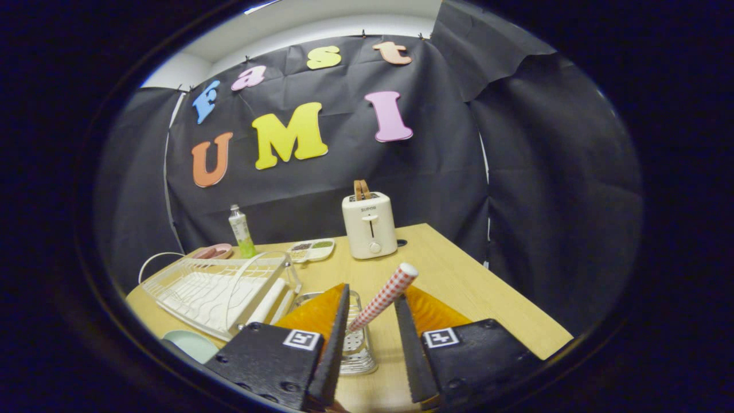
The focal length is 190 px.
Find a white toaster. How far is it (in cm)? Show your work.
Location: (368, 213)
Opposite edges: (346, 229), (393, 221)
Apparent size = √((393 − 346)² + (229 − 221)²) = 48 px
True size ≈ 12.4 cm
Distance from the camera = focal length × true size / apparent size = 190 × 12.4 / 48 = 49.1 cm
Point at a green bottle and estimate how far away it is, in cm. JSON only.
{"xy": [238, 219], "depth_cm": 50.4}
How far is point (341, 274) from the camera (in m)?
0.404
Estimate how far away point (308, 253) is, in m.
0.542
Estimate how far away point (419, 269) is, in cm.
37.1
